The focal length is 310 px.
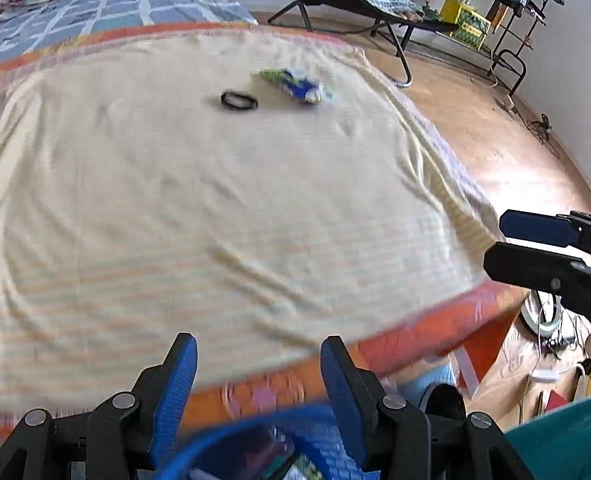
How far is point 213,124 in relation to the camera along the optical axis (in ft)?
0.939

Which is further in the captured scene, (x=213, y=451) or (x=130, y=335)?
(x=213, y=451)

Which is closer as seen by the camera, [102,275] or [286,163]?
[102,275]

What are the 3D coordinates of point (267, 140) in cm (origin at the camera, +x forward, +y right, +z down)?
(29.3, -2.6, -9.8)

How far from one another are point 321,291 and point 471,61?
9.485 ft

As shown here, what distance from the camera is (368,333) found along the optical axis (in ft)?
0.722

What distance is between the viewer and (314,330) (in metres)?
0.207

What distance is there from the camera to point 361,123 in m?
0.360

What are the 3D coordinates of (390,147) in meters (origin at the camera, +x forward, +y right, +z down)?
(0.349, 0.116, -0.111)

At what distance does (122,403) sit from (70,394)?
0.129m

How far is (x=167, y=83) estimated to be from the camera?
1.022 feet

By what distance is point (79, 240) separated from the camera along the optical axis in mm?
187

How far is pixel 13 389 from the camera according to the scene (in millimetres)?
119

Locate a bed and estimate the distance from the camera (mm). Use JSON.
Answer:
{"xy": [180, 208], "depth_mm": 225}

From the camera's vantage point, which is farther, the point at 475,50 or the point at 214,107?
the point at 475,50

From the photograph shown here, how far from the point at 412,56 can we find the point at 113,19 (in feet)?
5.666

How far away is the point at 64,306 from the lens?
16.2 cm

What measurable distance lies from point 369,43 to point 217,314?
188.0 centimetres
